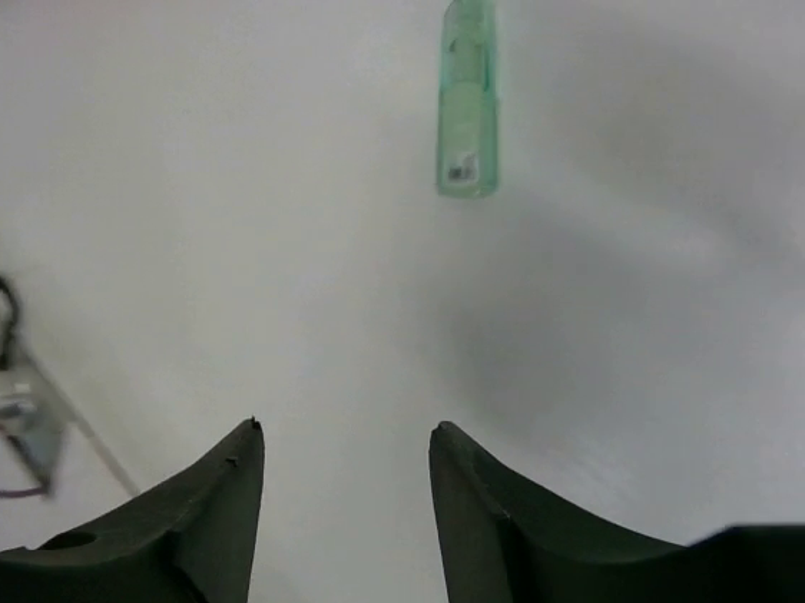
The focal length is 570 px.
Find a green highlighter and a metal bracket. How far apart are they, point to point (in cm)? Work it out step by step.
Green highlighter: at (469, 100), depth: about 24.8 cm
Metal bracket: at (36, 437), depth: about 55.1 cm
Offset in the image plane: about 41.5 cm
Depth offset = 55.1 - 24.8 = 30.3 cm
Distance = sqrt(offset in the image plane^2 + depth offset^2) = sqrt(41.5^2 + 30.3^2) = 51.4 cm
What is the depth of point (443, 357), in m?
0.287
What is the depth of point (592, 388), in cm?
24.8
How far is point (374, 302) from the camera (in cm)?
30.5
